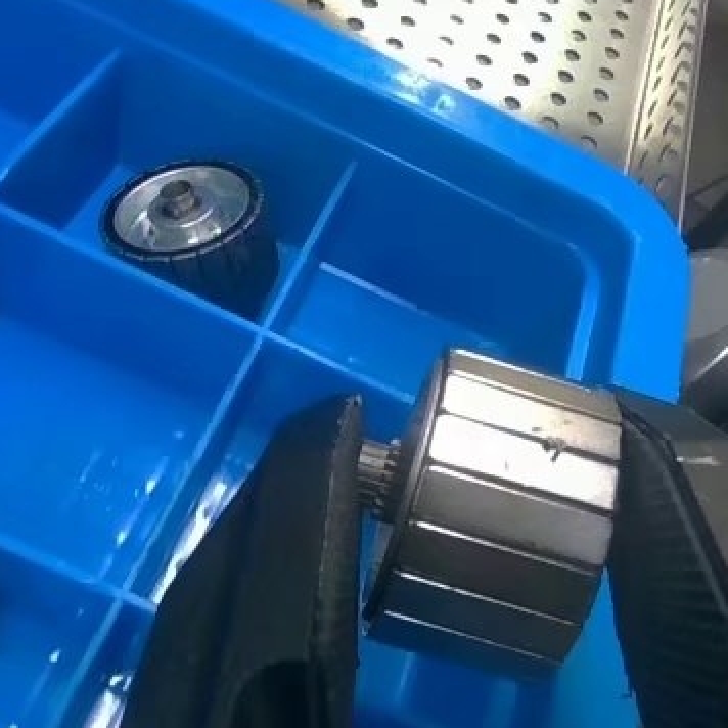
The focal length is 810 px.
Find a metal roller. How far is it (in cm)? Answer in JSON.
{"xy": [491, 499], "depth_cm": 8.4}
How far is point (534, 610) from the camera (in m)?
0.084
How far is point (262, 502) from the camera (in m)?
0.074
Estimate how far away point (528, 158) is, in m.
0.173
